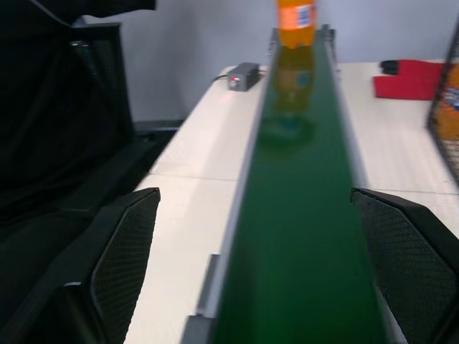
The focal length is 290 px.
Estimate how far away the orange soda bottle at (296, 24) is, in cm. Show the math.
Real span: about 5.8 cm
Edges: (278, 24), (315, 24)
Span in pixels = 315 - 278 = 37 px
Distance = focal length * real span / span in pixels = 290 * 5.8 / 37 = 45.5 cm
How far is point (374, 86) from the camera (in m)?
0.485
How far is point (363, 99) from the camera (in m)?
0.459
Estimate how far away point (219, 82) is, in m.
0.650
